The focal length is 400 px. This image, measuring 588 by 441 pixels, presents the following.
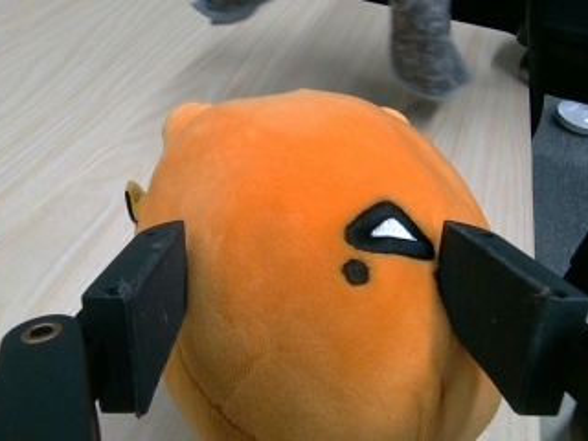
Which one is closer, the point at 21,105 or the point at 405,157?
the point at 405,157

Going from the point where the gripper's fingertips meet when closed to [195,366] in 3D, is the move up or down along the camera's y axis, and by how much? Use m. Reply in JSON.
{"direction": "down", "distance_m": 0.024}

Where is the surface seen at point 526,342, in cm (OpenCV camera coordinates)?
(3.9, 2.1, 6.9)

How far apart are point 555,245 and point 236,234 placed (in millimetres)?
1332

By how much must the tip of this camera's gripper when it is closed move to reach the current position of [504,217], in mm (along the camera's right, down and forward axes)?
(120, -9, 127)

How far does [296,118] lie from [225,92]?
0.215m

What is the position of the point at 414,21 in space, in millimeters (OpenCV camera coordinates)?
(72, -119, 241)

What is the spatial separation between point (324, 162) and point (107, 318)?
56mm

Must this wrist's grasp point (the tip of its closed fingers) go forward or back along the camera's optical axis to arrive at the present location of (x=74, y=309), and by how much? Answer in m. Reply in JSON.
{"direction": "forward", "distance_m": 0.066}

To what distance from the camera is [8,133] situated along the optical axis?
0.819 ft

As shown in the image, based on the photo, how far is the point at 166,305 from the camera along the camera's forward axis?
78 millimetres

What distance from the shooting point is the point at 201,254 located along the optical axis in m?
0.091

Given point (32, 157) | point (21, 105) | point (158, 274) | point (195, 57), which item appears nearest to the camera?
point (158, 274)

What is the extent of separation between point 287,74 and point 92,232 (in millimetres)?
195

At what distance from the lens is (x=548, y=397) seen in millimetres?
71

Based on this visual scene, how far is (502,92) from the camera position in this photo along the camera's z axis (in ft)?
1.080

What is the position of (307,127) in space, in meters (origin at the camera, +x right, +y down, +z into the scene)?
(0.003, -0.023, 0.098)

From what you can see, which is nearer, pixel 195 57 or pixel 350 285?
pixel 350 285

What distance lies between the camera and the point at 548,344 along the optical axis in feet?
0.222

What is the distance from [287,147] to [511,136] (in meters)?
0.257

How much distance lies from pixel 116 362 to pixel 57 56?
1.087 feet

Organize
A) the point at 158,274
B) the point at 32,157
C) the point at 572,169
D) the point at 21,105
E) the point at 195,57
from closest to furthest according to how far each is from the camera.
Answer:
the point at 158,274
the point at 32,157
the point at 21,105
the point at 195,57
the point at 572,169

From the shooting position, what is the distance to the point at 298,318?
0.270 ft

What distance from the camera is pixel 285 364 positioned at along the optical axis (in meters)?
0.081

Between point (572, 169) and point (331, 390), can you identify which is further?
point (572, 169)

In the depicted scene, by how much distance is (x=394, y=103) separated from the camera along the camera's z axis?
12.04 inches

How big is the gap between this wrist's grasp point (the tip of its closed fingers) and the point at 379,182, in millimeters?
30
